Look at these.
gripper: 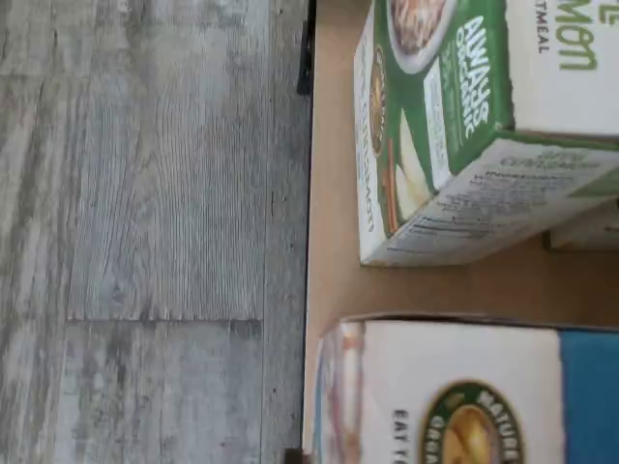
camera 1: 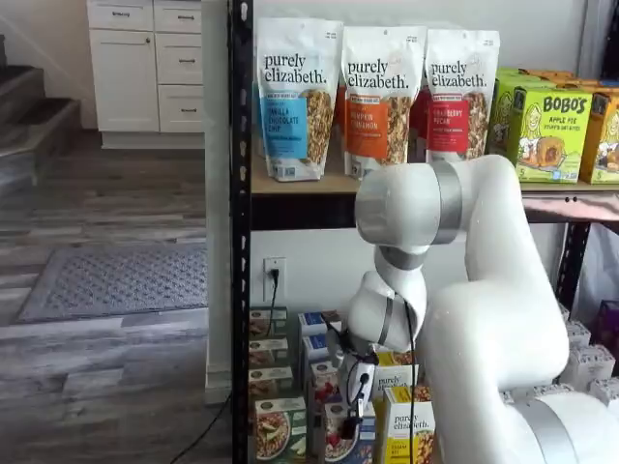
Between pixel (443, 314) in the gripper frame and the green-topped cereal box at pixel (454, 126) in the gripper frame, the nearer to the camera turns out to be the green-topped cereal box at pixel (454, 126) in the gripper frame.
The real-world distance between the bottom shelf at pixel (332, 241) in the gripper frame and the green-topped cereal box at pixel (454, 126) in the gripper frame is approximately 17.9 cm.
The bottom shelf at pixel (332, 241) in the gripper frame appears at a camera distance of 33.7 cm.
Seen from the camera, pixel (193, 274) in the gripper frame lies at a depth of 40.9 cm.
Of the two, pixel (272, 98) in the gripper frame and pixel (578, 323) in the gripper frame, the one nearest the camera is pixel (578, 323) in the gripper frame.
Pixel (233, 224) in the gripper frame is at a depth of 41.8 cm.
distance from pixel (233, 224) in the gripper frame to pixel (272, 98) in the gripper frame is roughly 10.2 cm
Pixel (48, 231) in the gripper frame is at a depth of 41.0 cm.
